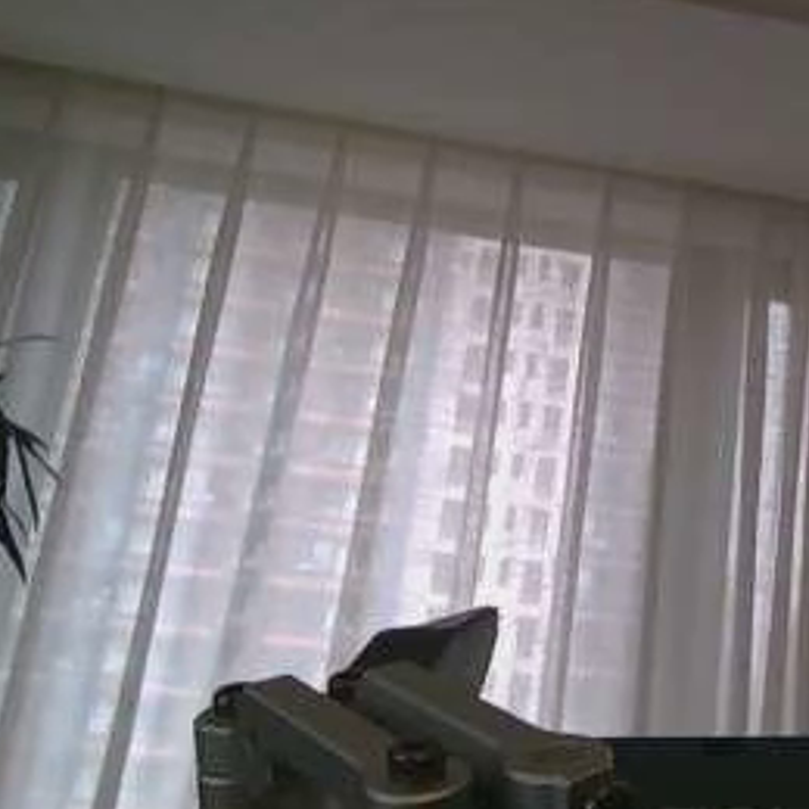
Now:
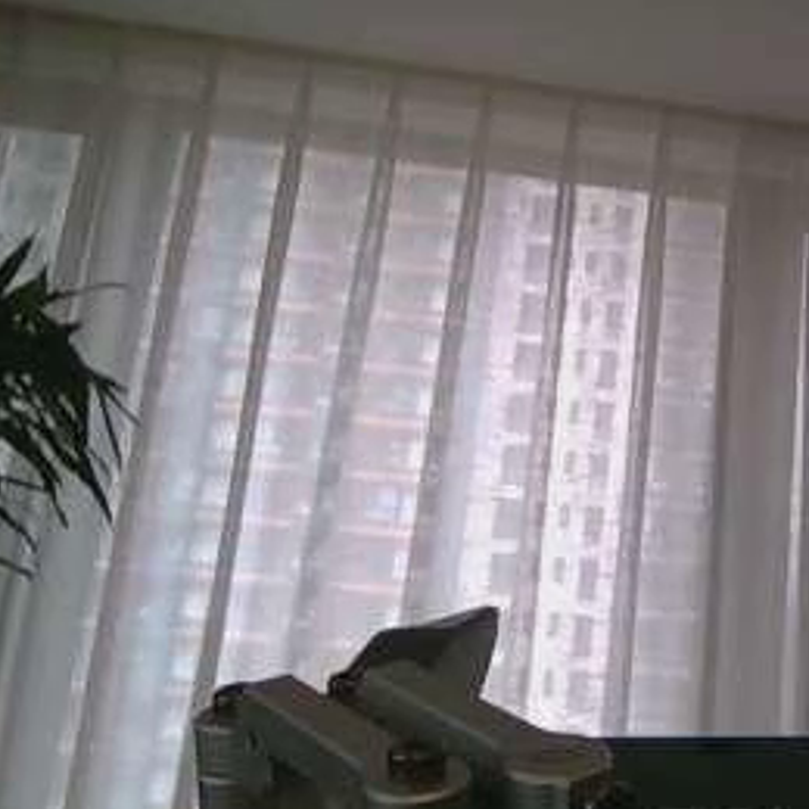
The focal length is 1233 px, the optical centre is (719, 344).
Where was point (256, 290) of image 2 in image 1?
[192, 336]
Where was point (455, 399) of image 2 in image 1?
[393, 451]
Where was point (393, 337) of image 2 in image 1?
[331, 387]
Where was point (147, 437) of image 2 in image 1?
[72, 482]
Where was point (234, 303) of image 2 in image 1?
[169, 348]
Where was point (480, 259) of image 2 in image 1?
[422, 312]
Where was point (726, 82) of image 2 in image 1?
[672, 147]
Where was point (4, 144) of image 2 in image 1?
out of view
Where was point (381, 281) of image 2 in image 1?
[320, 331]
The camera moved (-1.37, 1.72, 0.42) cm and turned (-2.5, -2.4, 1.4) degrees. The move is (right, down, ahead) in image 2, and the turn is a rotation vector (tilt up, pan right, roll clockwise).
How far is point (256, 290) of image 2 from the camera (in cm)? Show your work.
Same point in image 1: (192, 336)
Lens distortion: small
With the camera's turn undone = (192, 336) rotated by (2.5, 2.4, -1.4) degrees = (251, 295)
Shift in x = 251 − 256 = -5 px, too small to triangulate
Estimated depth ≈ 238.1 cm
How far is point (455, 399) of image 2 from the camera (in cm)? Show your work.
Same point in image 1: (393, 451)
Lens distortion: small
With the camera's turn undone = (393, 451) rotated by (2.5, 2.4, -1.4) degrees = (451, 403)
Shift in x = 451 − 455 = -4 px, too small to triangulate
Estimated depth ≈ 240.3 cm
